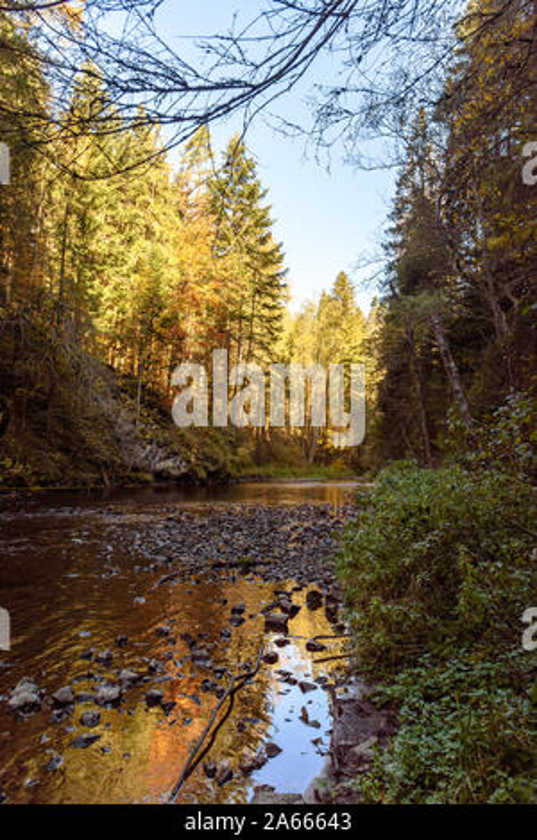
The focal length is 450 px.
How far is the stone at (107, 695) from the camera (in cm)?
317.8
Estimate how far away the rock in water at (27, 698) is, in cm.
306.3
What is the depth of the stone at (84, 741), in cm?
269.7
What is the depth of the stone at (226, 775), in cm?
246.8
